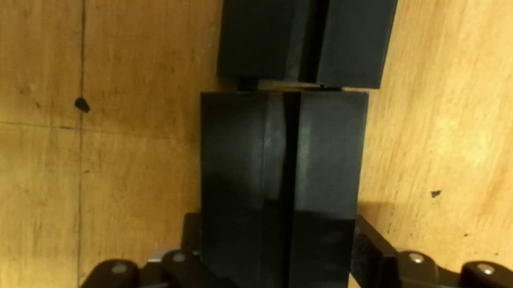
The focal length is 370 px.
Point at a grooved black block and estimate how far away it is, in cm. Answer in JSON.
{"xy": [292, 40], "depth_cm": 13.3}
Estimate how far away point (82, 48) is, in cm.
14.9
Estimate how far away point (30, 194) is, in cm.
16.3
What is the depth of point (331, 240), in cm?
14.7
